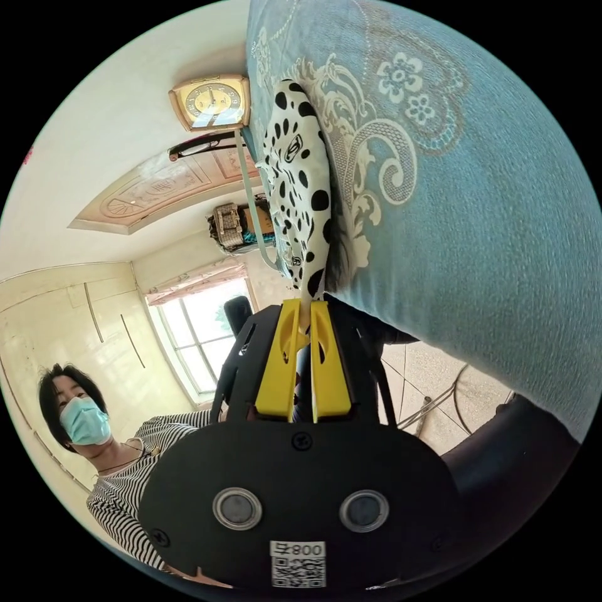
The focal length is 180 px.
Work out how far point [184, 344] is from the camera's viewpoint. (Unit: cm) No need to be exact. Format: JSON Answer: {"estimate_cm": 367}
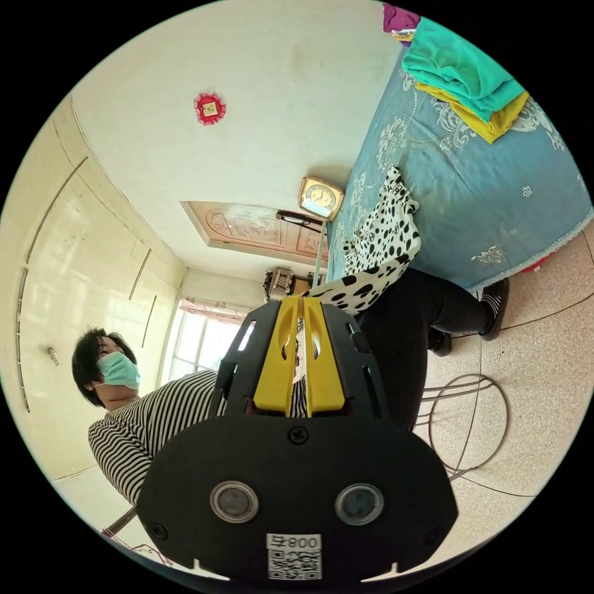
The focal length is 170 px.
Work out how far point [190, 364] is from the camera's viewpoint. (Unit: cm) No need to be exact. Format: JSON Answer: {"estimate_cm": 367}
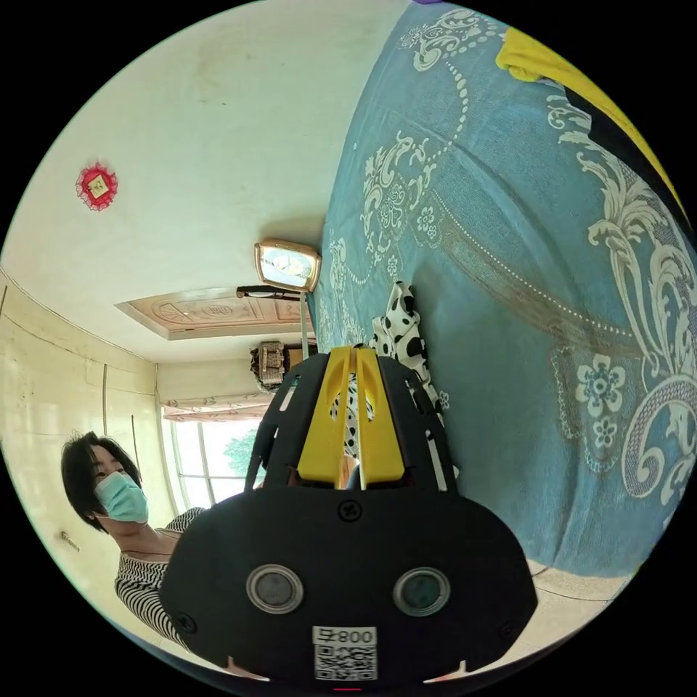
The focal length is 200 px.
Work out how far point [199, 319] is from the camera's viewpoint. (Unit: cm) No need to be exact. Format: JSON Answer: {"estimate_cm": 201}
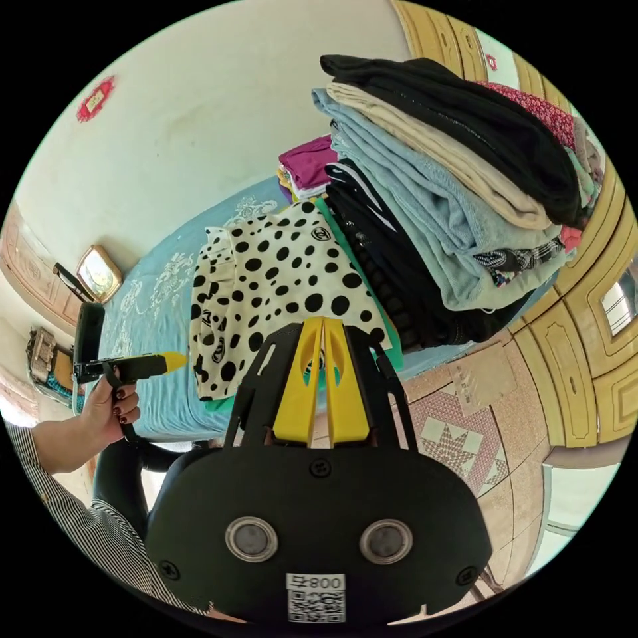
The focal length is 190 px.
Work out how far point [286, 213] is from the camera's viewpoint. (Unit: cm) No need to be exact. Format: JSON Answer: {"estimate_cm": 38}
